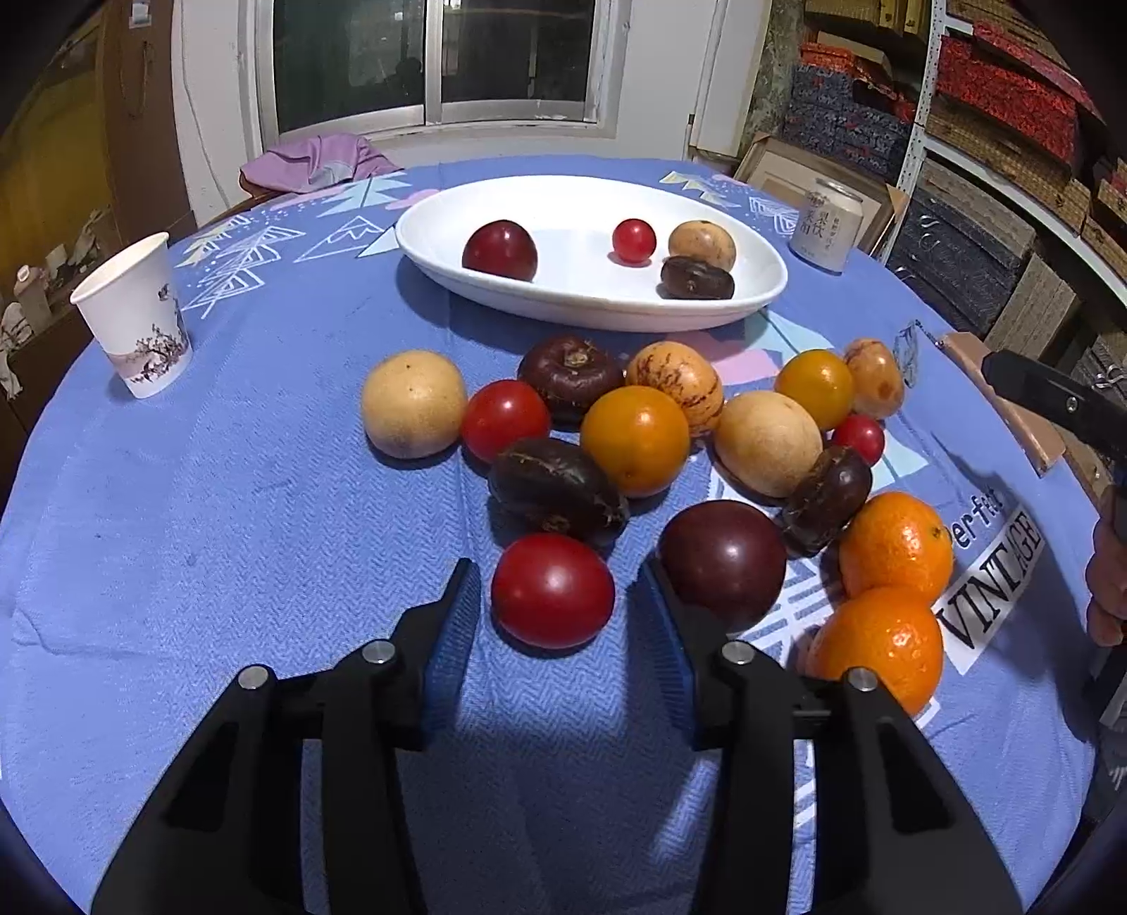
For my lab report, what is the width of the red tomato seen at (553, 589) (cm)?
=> 3.1 cm
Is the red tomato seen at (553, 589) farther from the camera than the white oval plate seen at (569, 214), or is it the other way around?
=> the white oval plate
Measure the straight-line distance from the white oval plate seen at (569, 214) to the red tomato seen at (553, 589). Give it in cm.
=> 32.3 cm
